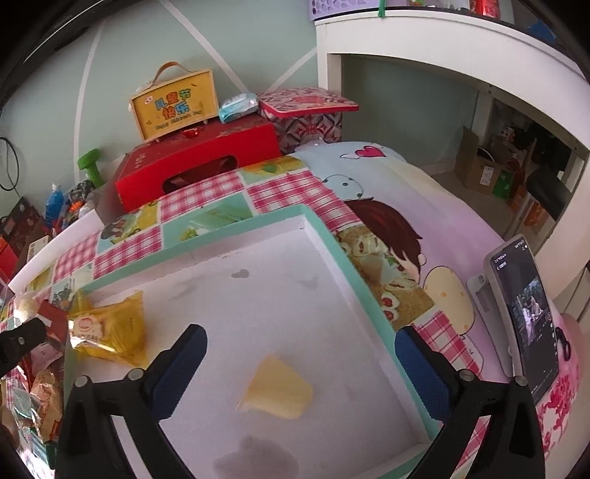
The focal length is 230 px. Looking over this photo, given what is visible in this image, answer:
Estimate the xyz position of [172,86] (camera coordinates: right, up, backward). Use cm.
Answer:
(-27.7, 38.3, -33.0)

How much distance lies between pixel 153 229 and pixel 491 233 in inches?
17.18

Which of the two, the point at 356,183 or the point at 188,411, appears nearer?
the point at 188,411

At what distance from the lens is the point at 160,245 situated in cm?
23.6

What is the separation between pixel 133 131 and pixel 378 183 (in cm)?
62.0

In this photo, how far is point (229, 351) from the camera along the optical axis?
6.18 inches

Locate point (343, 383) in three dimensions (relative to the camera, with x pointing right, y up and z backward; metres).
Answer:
(0.030, -0.084, -0.135)

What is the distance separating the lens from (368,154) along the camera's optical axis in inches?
12.92

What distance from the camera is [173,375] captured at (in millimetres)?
70

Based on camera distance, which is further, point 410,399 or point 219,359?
point 219,359

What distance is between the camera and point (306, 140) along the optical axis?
48.7 cm

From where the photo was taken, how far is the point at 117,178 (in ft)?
1.021

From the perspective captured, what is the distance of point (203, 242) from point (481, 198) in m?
1.488

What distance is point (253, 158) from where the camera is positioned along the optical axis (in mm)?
398

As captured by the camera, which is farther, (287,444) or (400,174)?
(400,174)

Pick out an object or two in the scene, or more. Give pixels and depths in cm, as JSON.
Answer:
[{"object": "tray", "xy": [335, 254], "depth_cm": 18.3}, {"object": "jelly cup", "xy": [276, 387], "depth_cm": 13.8}]

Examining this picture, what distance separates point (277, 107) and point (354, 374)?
0.462 meters

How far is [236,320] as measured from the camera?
17.3 centimetres
